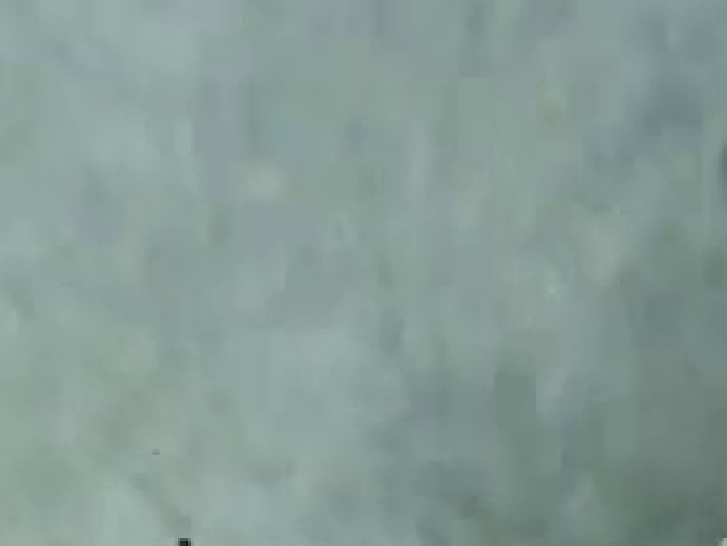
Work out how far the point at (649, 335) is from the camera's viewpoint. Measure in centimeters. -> 21.3 centimeters
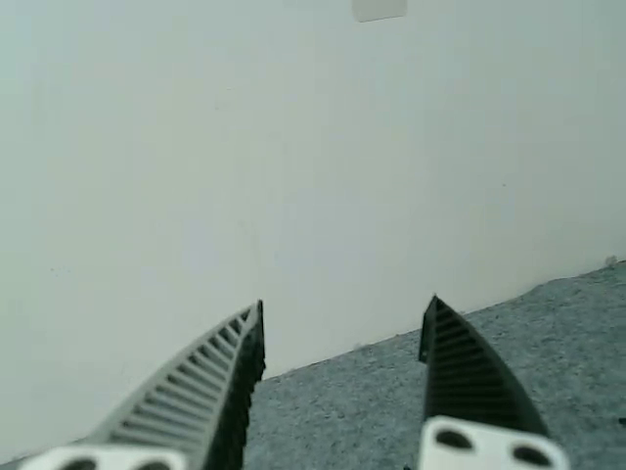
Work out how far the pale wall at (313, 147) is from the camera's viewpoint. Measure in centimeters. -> 45.7 centimeters
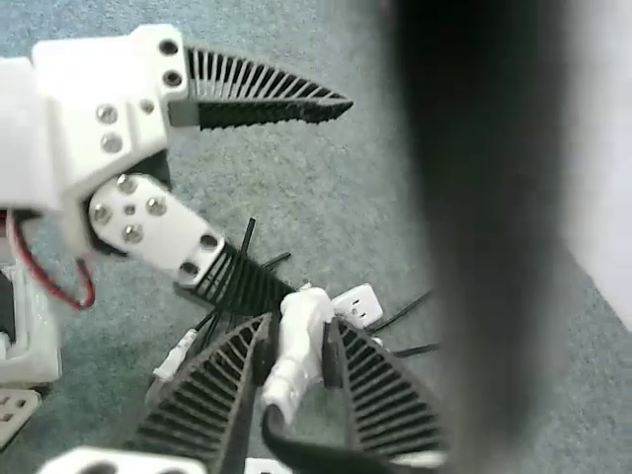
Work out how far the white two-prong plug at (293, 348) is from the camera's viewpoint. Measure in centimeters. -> 11.8 centimeters
